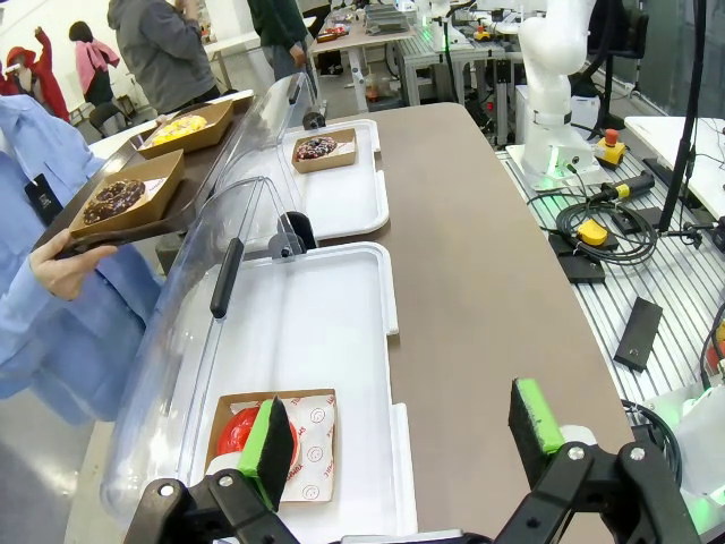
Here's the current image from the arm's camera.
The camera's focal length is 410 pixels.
which of point [114, 109] and point [514, 263] does the camera see from farther away

Point [114, 109].

which of point [412, 22] and point [321, 166] does the camera see from farther away

Point [412, 22].

which of point [508, 401] and point [454, 519] does the camera see from farther away

Point [508, 401].

